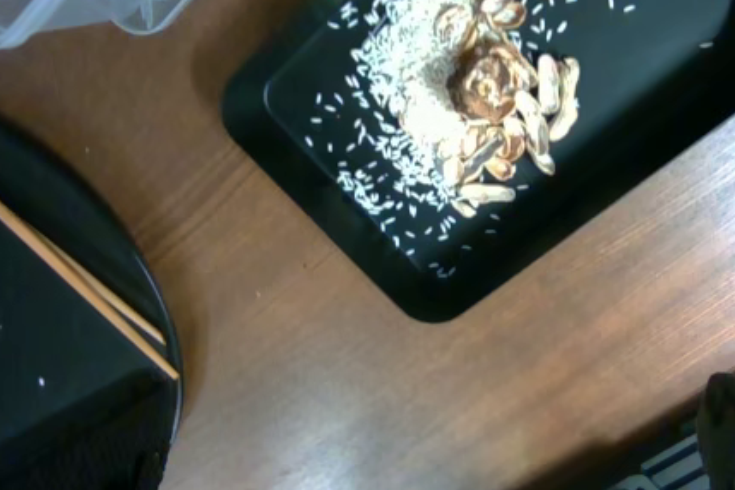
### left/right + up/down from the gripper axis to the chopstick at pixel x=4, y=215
29.0 cm left, then 9.5 cm down

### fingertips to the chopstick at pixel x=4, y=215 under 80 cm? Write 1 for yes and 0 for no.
1

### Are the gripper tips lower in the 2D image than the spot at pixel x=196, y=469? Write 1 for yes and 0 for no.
0

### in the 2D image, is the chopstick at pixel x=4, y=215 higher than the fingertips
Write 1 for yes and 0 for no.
1

